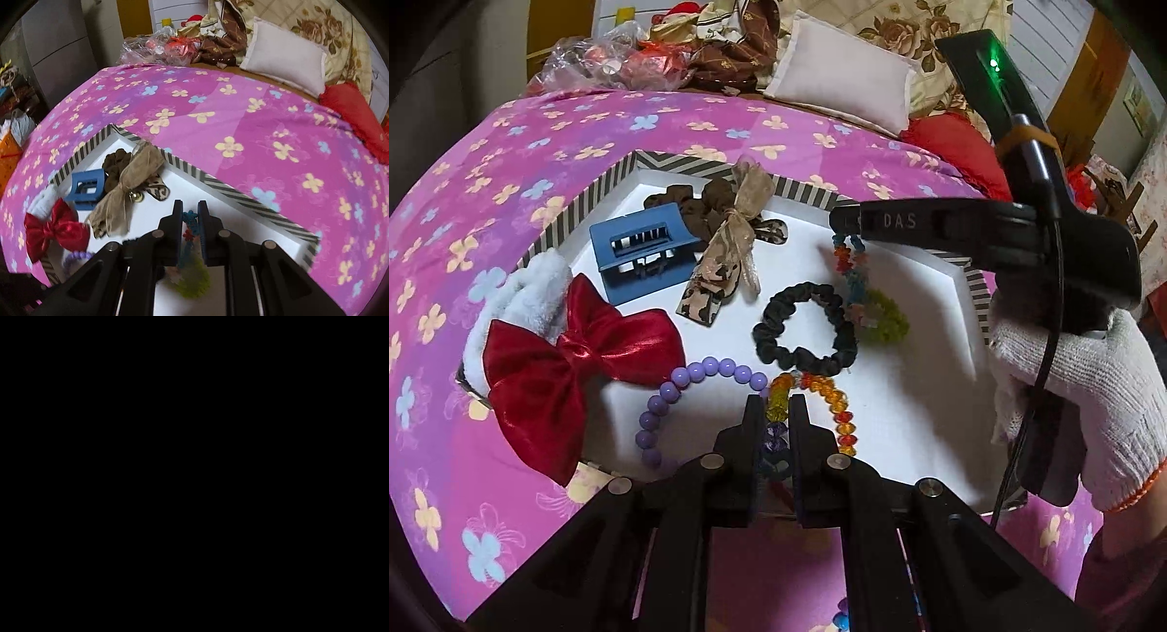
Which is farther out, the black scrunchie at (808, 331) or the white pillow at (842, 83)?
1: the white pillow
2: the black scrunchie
1
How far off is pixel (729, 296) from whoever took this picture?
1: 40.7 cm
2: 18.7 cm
2
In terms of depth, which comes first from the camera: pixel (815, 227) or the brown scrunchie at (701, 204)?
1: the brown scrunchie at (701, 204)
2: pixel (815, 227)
1
